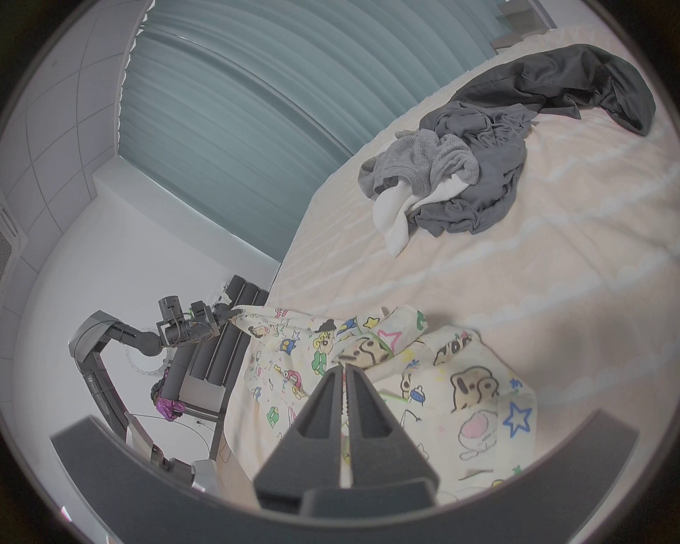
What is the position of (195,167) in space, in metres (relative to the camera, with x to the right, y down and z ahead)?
(-1.444, -1.053, 1.383)

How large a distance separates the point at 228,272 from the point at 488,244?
2314mm

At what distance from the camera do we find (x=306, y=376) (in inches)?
11.70

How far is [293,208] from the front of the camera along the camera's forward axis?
1739 millimetres

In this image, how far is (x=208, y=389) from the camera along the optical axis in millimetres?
1530

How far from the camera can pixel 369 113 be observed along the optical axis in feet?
3.211

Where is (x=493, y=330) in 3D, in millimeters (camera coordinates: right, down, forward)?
(142, 54, 134)

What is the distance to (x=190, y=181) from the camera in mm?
1508

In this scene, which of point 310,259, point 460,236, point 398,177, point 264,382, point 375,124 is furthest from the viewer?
point 375,124

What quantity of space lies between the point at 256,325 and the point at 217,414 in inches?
84.02

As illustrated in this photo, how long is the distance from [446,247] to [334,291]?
232mm

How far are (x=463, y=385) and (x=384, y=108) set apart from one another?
1.437m

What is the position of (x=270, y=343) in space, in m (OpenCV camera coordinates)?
(-0.173, 0.176, 0.427)

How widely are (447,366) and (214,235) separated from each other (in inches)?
95.93

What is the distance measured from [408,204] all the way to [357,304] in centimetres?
18.2

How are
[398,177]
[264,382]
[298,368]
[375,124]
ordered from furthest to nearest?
1. [375,124]
2. [264,382]
3. [298,368]
4. [398,177]

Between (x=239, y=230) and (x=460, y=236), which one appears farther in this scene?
(x=239, y=230)

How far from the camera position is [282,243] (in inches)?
85.01

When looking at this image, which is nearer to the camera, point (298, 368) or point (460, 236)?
point (460, 236)

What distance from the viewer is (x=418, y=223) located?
275 millimetres

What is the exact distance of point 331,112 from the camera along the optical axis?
1000mm

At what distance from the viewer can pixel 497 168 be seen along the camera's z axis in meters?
0.158

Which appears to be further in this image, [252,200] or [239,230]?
[239,230]
